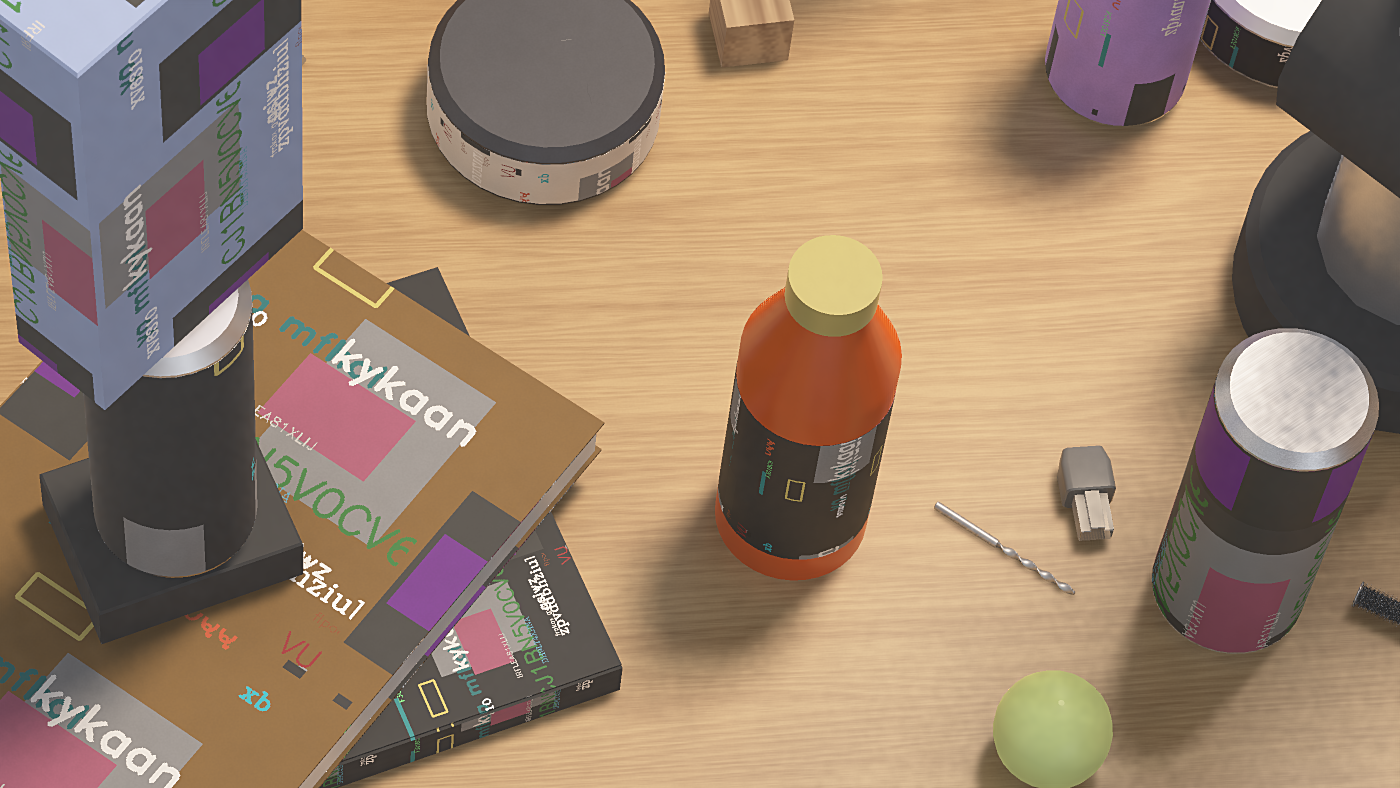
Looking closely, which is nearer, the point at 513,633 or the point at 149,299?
the point at 149,299

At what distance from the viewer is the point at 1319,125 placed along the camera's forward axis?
4.835ft

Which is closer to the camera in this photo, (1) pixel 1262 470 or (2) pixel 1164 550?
(1) pixel 1262 470

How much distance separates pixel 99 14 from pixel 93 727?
332 mm

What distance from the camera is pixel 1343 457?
139.6 centimetres

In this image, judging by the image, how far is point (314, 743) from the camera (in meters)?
1.423

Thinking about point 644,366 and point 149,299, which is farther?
point 644,366

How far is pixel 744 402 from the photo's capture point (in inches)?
56.51

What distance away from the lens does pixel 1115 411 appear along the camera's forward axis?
5.094 feet

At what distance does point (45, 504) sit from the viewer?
57.19 inches

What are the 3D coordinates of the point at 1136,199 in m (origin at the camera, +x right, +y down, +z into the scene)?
(0.159, -0.071, 1.600)

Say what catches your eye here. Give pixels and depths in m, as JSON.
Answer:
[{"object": "cube", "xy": [751, 30], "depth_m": 1.600}]

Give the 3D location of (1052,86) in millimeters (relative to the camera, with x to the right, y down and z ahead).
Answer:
(130, -113, 1617)

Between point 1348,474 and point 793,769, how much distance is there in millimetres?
212

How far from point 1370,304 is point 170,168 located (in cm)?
48.9

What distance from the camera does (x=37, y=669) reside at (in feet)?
4.688

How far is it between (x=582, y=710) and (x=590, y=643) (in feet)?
0.078

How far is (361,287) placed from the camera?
4.966 ft
